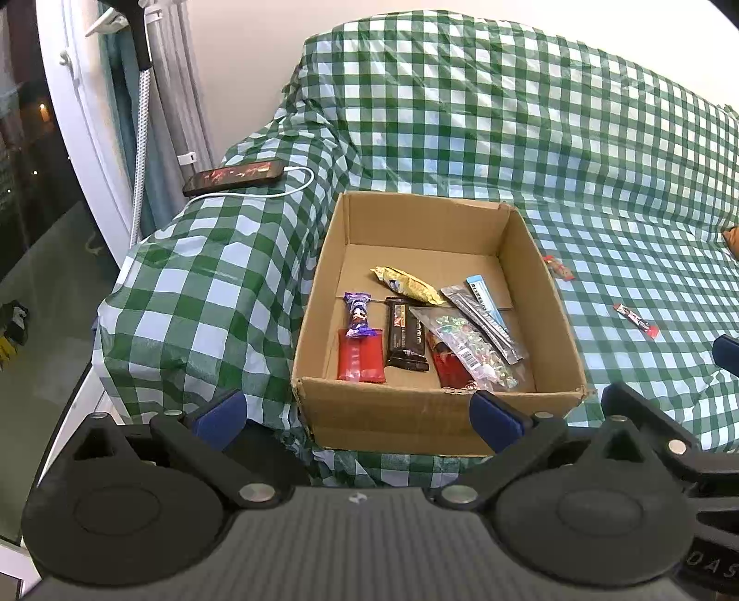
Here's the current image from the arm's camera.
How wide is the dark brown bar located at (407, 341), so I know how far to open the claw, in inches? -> Best guess: 1.9 in.
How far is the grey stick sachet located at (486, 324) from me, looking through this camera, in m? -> 0.437 m.
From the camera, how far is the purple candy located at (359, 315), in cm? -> The camera is 43.3 cm from the purple candy located at (359, 315).
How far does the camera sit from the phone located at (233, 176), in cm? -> Maybe 48.2 cm.
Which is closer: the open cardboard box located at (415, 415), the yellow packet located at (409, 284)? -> The open cardboard box is the nearer one.
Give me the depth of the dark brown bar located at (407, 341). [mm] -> Somewhere near 420 mm.
